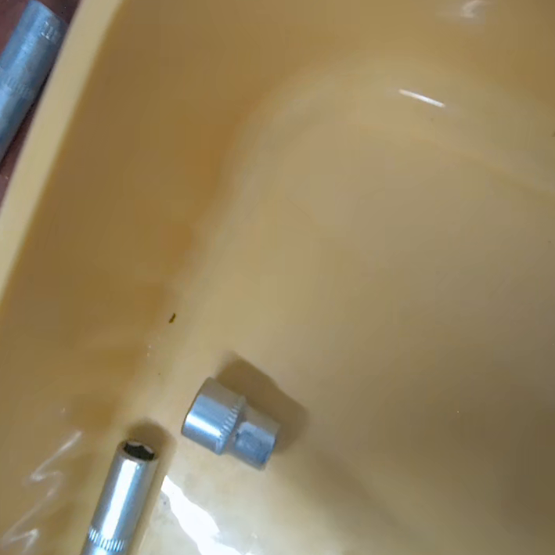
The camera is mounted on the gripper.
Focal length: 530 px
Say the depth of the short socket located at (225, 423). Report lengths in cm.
~12.8 cm.

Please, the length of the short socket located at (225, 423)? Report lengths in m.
~0.022 m.

